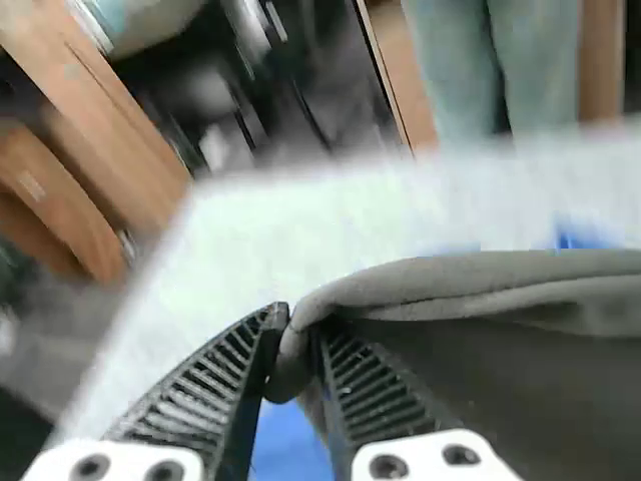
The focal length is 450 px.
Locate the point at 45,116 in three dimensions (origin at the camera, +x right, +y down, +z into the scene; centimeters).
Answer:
(-109.8, -49.8, 190.4)

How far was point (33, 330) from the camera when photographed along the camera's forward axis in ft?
7.110

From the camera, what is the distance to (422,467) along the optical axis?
71 millimetres

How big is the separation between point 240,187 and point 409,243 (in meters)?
0.330

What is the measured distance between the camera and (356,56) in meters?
2.377

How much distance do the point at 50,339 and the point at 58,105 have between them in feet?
3.385

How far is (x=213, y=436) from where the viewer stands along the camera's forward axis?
0.267 feet

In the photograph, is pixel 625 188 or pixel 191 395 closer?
pixel 191 395

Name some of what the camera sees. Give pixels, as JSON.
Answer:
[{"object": "olive shirt", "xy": [481, 300]}]

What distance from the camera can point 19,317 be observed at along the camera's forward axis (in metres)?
2.295

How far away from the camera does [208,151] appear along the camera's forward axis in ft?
8.197

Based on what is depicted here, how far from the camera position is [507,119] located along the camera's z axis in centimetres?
99.9

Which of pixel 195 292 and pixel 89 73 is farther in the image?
pixel 89 73

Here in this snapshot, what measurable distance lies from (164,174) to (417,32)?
1.488m

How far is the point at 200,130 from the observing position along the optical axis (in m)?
2.444

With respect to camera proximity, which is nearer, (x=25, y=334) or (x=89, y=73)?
(x=89, y=73)

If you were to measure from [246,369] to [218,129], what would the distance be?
2.477 m

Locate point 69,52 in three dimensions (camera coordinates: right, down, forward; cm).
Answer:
(-90.2, -69.1, 172.0)
